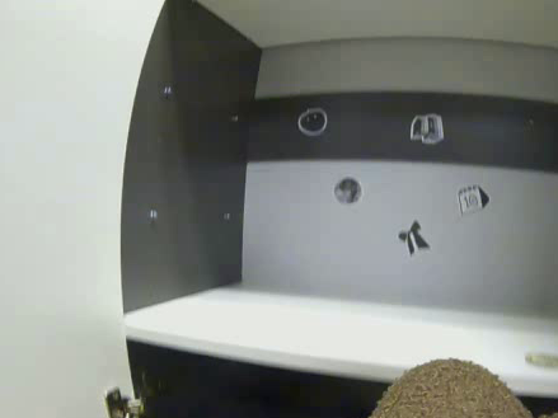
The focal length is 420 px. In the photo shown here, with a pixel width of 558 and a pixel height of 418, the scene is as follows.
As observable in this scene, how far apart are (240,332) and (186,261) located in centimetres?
17.9

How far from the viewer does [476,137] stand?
49.6 cm

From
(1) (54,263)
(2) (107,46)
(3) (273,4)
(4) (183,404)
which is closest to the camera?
(1) (54,263)

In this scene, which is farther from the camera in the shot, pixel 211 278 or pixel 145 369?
pixel 211 278

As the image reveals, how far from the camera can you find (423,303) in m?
0.50

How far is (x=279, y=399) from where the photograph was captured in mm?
542

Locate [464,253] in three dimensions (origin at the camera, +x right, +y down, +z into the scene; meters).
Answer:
(0.240, 0.059, 0.486)

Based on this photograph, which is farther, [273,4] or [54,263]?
[273,4]

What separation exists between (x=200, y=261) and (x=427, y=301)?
30.6 cm

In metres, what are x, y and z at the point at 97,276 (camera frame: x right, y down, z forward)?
(-0.167, 0.058, 0.340)

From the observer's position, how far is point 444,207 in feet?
1.65

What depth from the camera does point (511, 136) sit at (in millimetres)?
476

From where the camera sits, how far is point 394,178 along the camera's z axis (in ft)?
1.75

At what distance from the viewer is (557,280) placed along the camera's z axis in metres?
0.43

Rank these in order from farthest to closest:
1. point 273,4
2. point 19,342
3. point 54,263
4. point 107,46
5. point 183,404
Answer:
point 273,4, point 183,404, point 107,46, point 54,263, point 19,342

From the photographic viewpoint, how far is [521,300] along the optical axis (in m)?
0.45

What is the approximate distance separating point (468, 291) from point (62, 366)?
1.571 feet

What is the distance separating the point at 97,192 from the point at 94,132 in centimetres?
6.3

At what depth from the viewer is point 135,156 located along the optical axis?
0.41 metres

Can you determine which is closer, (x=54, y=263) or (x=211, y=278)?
(x=54, y=263)

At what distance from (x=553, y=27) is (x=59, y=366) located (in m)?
0.71

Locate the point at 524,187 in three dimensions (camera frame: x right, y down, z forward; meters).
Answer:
(0.313, -0.048, 0.463)

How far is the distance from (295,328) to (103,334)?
18.1 cm
